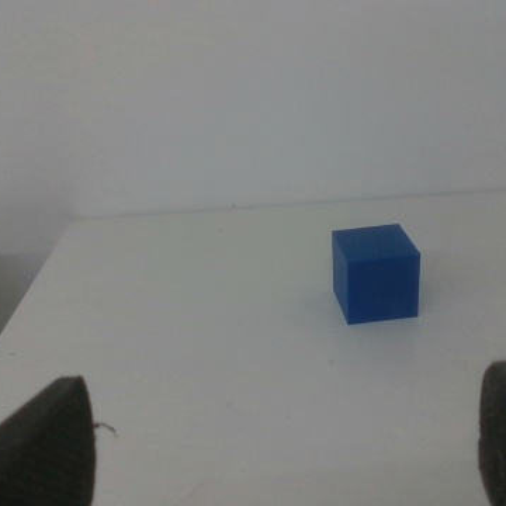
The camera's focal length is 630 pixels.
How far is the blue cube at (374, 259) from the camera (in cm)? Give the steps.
Actual size ~ 6.7 cm
Opposite edges: (371, 226), (382, 320)
Size in pixels = sqrt((382 - 371)**2 + (320 - 226)**2) = 95 px
Depth = focal length * actual size / size in pixels = 630 * 6.7 / 95 = 44.4 cm
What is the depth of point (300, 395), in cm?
38.6
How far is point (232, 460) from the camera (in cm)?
34.2
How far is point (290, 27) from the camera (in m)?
0.575
